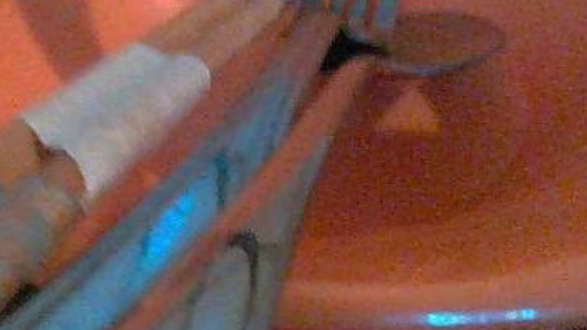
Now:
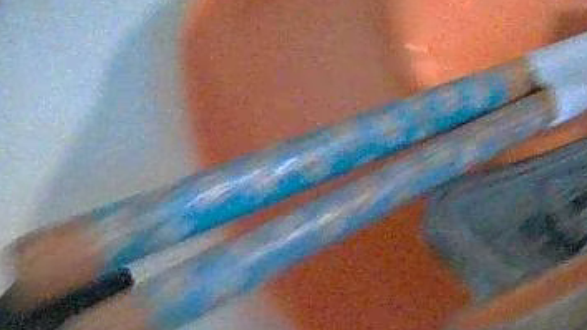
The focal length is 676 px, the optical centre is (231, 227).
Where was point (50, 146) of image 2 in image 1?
out of view
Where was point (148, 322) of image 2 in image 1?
moved
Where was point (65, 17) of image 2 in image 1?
out of view
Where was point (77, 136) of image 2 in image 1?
out of view
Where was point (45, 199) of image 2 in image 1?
out of view
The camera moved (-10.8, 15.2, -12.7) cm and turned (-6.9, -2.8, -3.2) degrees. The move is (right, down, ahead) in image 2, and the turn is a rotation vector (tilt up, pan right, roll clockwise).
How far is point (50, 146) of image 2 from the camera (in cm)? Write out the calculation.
In image 1: out of view, so can't triangulate
Depth by eye ≈ 20.0 cm
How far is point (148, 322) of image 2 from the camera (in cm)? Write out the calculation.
In image 1: it moved, so can't triangulate
Depth by eye ≈ 7.3 cm
